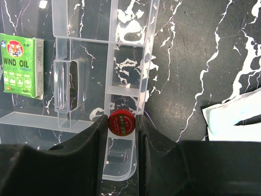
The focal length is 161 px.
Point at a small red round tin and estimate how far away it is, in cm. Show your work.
Location: (121, 121)
Edge pixels: (121, 108), (121, 136)
Span in pixels = 136 - 108 = 28 px
Physical span ≈ 2.5 cm
Depth = focal length * physical span / span in pixels = 161 * 2.5 / 28 = 14.4 cm
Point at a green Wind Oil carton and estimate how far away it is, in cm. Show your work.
Location: (21, 65)
Edge pixels: (21, 94), (22, 36)
Span in pixels = sqrt((22 - 21)^2 + (94 - 36)^2) = 58 px
Physical span ≈ 5.5 cm
Depth = focal length * physical span / span in pixels = 161 * 5.5 / 58 = 15.3 cm
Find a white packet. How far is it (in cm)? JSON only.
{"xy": [234, 116], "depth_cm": 16.5}
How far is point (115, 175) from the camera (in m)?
0.206
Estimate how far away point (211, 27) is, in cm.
15.0
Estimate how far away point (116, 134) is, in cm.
14.6
